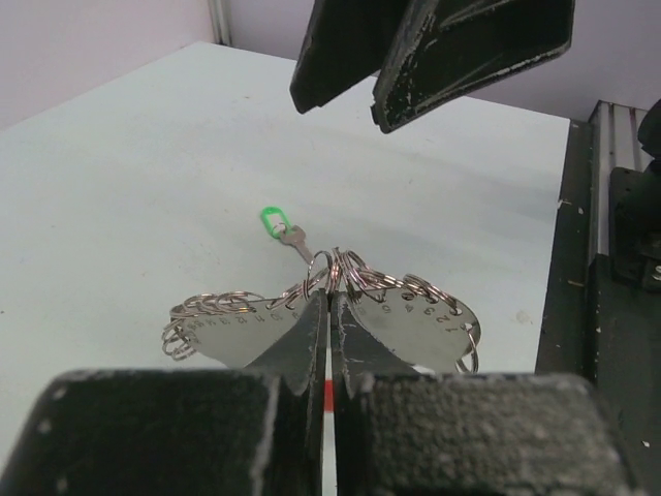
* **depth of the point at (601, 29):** 578 mm
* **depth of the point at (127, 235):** 401 mm
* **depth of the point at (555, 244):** 418 mm
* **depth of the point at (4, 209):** 424 mm
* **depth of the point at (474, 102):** 629 mm
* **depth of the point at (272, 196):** 450 mm
